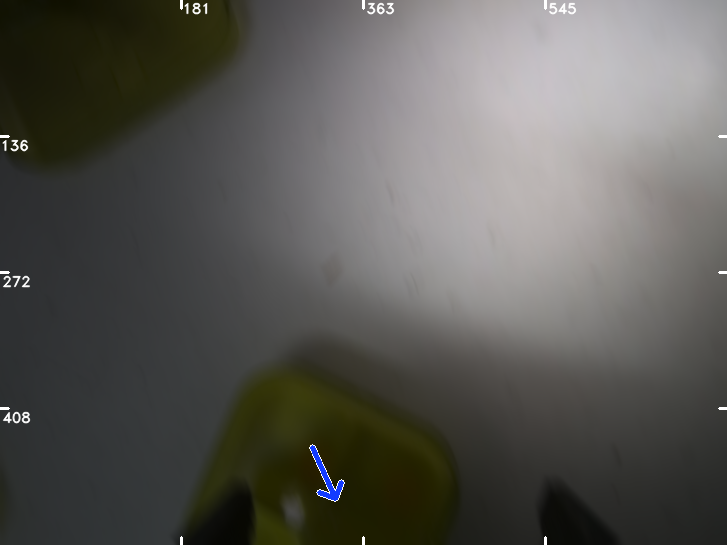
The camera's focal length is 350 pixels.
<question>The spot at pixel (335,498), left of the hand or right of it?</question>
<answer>left</answer>
